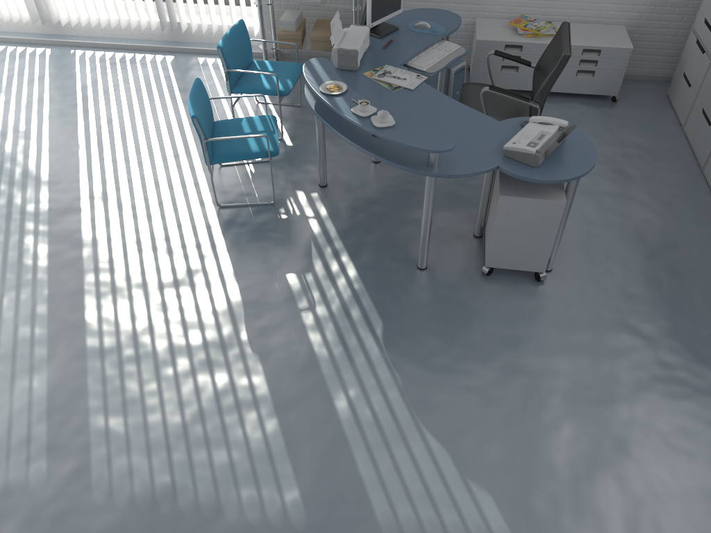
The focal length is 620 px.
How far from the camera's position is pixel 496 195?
11.5 ft

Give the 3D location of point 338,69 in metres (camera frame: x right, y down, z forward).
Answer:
(-0.11, -1.29, 4.03)

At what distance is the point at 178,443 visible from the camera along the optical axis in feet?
9.61

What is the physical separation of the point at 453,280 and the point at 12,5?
5.20 meters

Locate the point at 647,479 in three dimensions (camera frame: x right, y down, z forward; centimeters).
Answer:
(132, 97, 279)

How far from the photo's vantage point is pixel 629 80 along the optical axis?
5474 millimetres

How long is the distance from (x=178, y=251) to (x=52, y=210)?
1.03 m

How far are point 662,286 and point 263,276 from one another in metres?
2.38

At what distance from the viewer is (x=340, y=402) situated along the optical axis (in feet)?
10.1

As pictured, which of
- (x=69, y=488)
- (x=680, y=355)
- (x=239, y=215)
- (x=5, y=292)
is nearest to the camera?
(x=69, y=488)

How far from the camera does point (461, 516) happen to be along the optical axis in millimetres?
2671

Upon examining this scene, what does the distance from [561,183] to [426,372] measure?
4.18 feet

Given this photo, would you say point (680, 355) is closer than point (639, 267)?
Yes

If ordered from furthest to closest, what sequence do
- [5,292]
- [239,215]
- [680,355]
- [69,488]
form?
[239,215] > [5,292] > [680,355] > [69,488]

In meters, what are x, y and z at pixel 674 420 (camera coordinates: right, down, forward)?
(1.56, 0.76, 3.01)

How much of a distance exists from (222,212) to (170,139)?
3.45ft

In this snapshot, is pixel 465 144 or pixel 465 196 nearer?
pixel 465 144

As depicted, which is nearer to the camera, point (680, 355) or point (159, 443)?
point (159, 443)

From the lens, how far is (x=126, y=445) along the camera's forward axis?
292 centimetres

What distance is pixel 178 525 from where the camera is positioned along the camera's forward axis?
8.68ft

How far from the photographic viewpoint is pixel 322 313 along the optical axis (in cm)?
351

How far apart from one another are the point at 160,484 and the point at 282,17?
3940 millimetres

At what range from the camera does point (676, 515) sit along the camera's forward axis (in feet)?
8.77
